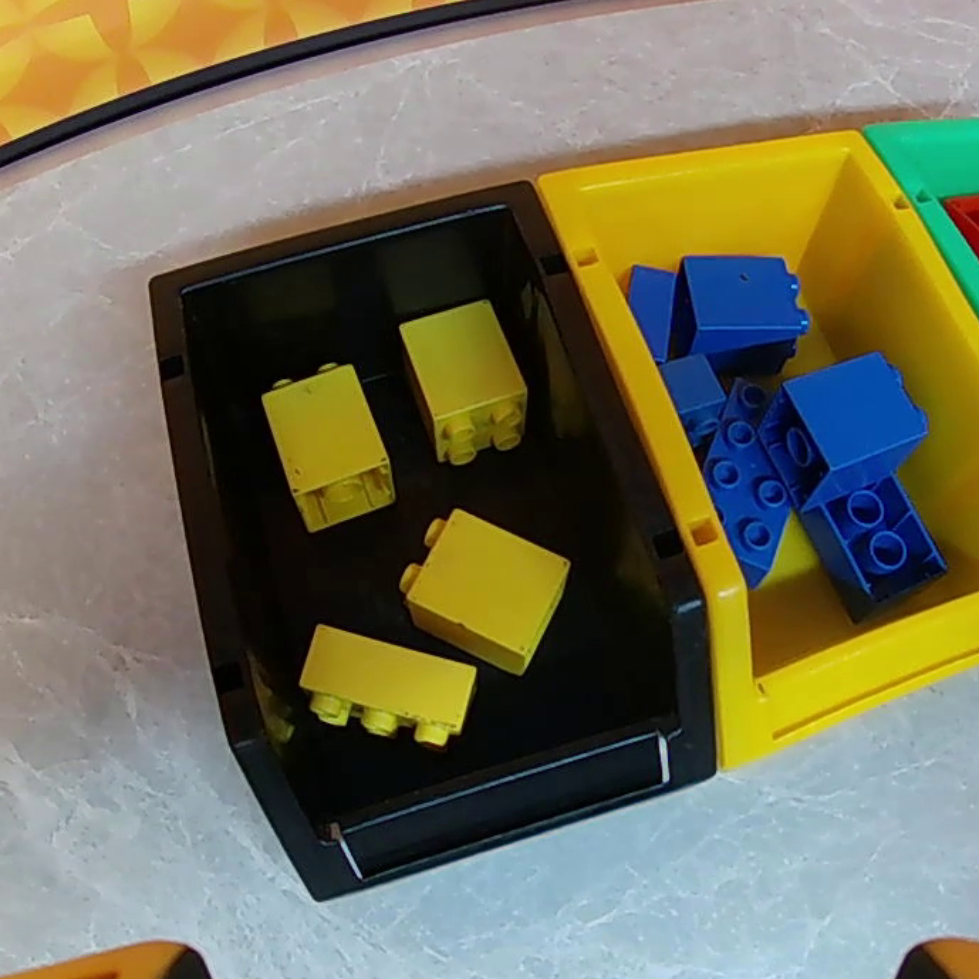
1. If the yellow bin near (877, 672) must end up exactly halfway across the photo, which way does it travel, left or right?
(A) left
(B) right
(A) left
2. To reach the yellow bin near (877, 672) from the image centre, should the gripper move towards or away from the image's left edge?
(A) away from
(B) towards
(A) away from
